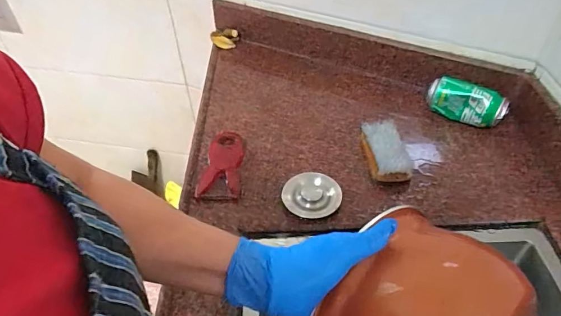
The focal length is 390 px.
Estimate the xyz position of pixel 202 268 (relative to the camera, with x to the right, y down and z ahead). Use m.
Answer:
(-0.068, 0.096, 0.344)

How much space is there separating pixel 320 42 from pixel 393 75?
172 millimetres

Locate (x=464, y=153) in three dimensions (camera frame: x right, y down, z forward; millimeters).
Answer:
(307, -7, 643)

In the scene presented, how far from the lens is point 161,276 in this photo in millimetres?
348

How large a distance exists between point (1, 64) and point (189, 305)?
325 millimetres

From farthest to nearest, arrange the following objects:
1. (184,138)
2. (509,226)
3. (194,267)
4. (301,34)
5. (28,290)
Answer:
(184,138)
(301,34)
(509,226)
(194,267)
(28,290)

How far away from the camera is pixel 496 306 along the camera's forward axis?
33.8cm

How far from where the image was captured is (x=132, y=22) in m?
1.091

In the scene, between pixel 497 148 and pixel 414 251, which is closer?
pixel 414 251

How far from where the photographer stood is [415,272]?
37.2cm

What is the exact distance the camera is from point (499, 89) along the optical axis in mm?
682

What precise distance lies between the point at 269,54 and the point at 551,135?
1.895ft

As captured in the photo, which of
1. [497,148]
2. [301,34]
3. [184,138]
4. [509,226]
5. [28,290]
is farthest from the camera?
[184,138]

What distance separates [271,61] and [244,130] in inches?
9.98

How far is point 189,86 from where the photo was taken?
1165mm

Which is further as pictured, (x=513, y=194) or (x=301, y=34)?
(x=301, y=34)

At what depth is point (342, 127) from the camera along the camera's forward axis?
696 millimetres

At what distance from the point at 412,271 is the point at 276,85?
52.3cm

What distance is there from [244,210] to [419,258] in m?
0.276

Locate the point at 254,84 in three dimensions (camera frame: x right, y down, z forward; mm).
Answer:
(-52, -150, 806)

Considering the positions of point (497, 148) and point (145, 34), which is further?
point (145, 34)

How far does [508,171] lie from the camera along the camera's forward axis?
608 millimetres

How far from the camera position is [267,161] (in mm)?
642
